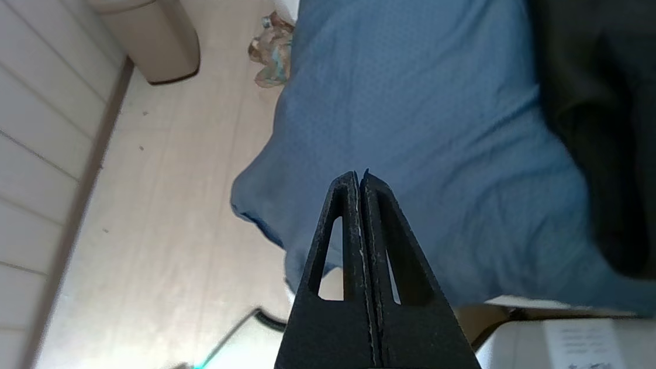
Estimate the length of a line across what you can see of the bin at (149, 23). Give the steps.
Real span: about 23.0 cm
Opposite edges: (116, 41), (183, 6)
Apparent span = sqrt((183 - 116)^2 + (41 - 6)^2) = 76 px
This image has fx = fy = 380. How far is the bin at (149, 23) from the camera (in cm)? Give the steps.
Depth = focal length * real span / apparent span = 380 * 23.0 / 76 = 115.0 cm
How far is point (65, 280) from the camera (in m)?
1.092
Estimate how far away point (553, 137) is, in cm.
33.0
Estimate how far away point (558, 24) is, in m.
0.328
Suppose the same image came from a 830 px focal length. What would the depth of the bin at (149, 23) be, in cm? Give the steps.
Depth = focal length * real span / apparent span = 830 * 23.0 / 76 = 251.2 cm
